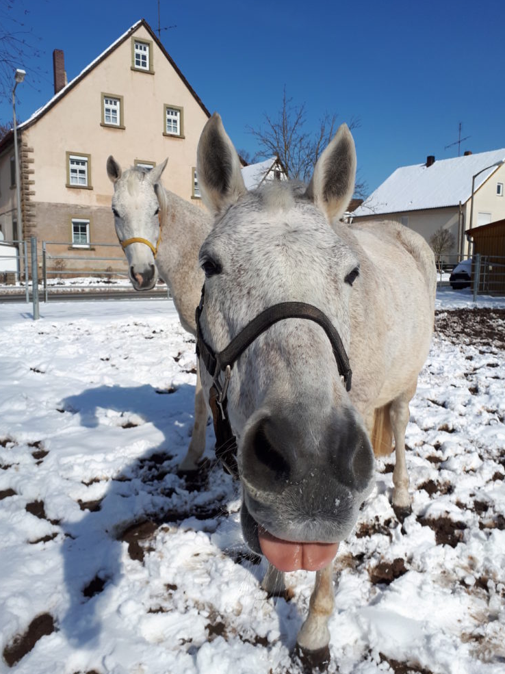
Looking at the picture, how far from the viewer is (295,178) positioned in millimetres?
2191

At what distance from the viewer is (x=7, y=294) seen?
14736mm

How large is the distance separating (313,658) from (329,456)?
59.8 inches

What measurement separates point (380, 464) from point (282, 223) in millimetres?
2948

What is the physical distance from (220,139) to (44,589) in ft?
8.57

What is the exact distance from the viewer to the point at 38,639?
2.07m

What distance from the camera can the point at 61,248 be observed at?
928 inches

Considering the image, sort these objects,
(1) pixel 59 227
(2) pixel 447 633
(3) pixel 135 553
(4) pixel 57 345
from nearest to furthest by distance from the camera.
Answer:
(2) pixel 447 633 < (3) pixel 135 553 < (4) pixel 57 345 < (1) pixel 59 227

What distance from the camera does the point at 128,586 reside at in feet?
7.87

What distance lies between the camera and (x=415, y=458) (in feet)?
12.7

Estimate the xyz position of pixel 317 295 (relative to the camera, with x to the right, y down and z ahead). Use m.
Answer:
(0.24, -0.15, 1.50)

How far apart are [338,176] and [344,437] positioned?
1.43 meters

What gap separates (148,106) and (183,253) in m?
25.1

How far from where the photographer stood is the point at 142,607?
2253 mm

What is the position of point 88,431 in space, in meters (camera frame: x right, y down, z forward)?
(-1.71, 0.98, 4.31)

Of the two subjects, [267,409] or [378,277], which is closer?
[267,409]

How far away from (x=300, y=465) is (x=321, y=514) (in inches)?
6.2

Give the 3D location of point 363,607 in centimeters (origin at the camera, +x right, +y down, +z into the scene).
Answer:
(61, 150, 229)

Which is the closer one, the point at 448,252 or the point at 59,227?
the point at 59,227

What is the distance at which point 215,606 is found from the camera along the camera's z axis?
229cm

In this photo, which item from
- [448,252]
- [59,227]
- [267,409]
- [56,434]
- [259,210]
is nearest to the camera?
[267,409]

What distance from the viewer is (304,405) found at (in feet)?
3.91

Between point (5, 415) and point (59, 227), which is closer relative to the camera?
point (5, 415)
